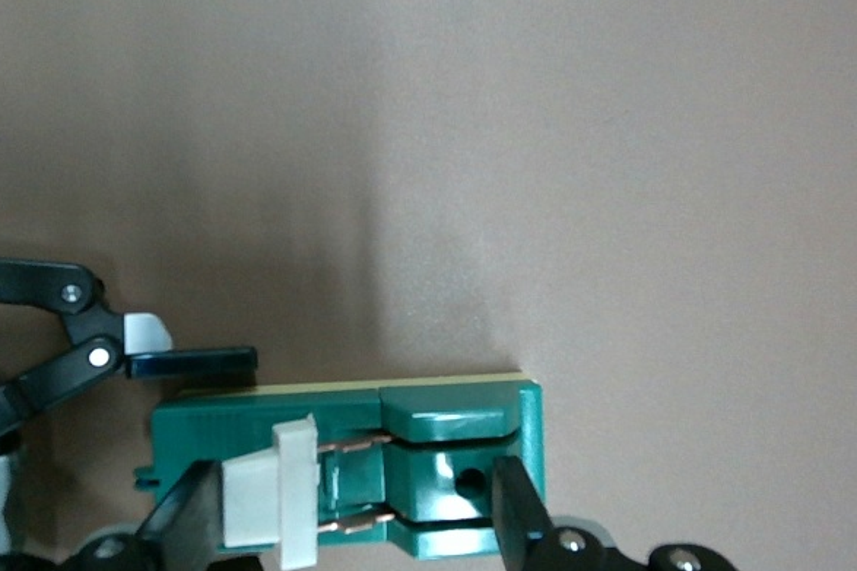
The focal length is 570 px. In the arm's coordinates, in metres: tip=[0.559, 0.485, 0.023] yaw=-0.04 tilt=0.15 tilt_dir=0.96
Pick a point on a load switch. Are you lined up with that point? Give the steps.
Load switch: pixel (456, 434)
Going straight down, the gripper lands at: (356, 485)
Gap right in the picture ≈ 0.027 m
Gap up in the picture ≈ 0.017 m
Picture right, in the arm's axes = (cos(yaw), sin(yaw)) = (cos(-0.04), sin(-0.04)) = (0.999, -0.040)
Picture up, in the arm's axes = (-sin(yaw), cos(yaw)) = (0.040, 0.999)
Move = gap right · picture right + gap up · picture up = 0.027 · (0.999, -0.040) + 0.017 · (0.040, 0.999) = (0.028, 0.016) m
Goal = tip + move = (0.559, 0.485) + (0.028, 0.016) = (0.587, 0.501) m
Distance to move = √(0.028² + 0.016²) = 0.032 m
Lined up (within 0.02 m)? 0.032 ≥ 0.02, so no
